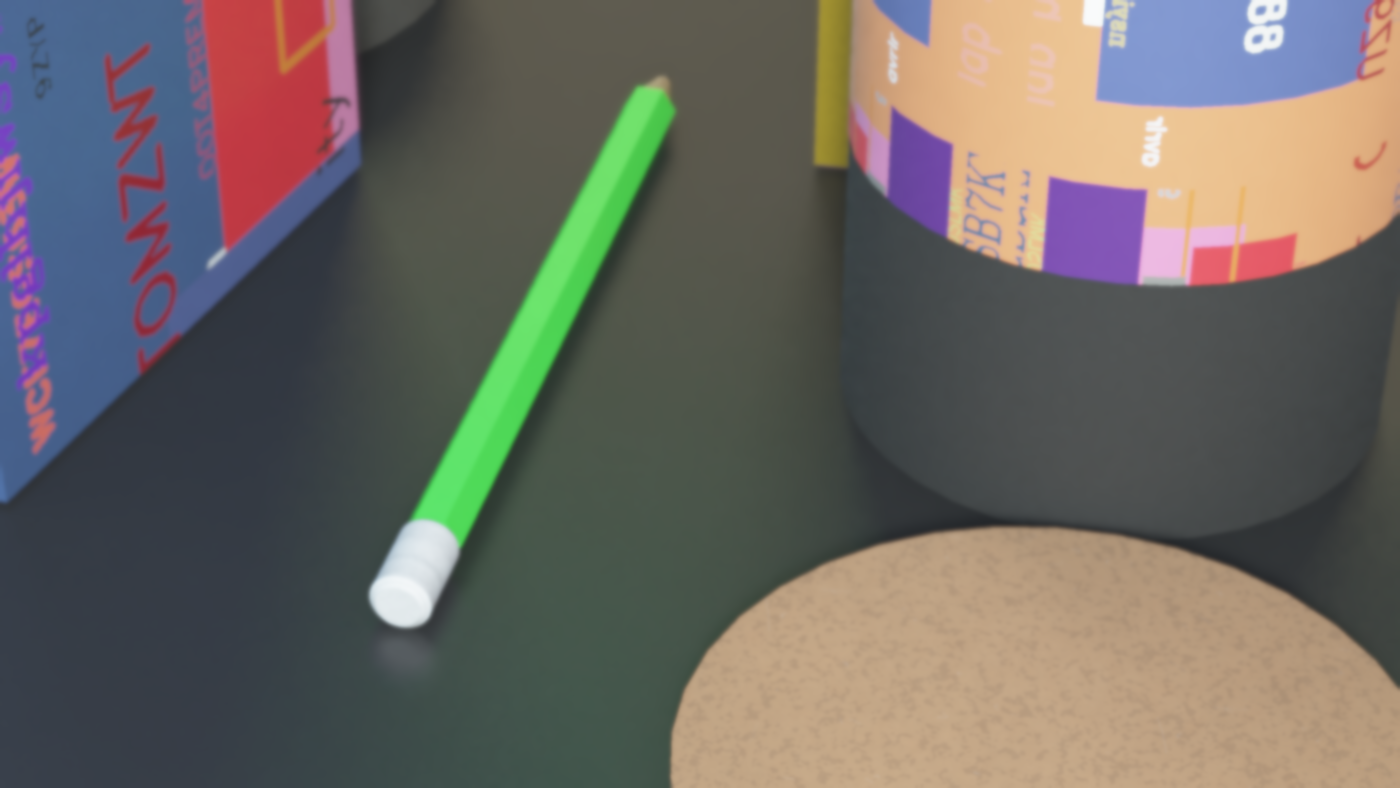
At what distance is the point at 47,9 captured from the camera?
15.99 inches

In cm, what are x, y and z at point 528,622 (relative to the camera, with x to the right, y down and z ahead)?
(-2.2, 2.9, 40.7)

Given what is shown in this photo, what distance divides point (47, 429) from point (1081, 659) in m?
0.142

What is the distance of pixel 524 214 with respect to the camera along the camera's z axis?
19.20 inches

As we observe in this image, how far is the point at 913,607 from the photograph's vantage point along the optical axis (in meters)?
0.403

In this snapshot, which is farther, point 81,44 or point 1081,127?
point 81,44

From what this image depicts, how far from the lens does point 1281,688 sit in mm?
391

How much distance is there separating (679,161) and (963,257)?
102 millimetres

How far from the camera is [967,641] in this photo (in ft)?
1.305

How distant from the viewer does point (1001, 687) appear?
39.1 centimetres

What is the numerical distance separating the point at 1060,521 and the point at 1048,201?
0.048 m

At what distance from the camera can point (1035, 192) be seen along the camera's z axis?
396 millimetres

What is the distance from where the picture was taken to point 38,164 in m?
0.413

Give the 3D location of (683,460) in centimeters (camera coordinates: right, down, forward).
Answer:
(-0.2, 0.9, 43.6)

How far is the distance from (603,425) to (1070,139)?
0.283 feet

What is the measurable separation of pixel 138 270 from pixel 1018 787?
0.147m

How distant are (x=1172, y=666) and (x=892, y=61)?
0.083 metres

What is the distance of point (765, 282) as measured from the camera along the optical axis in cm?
47.2

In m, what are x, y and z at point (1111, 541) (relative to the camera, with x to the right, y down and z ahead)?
(0.053, 0.019, 0.415)
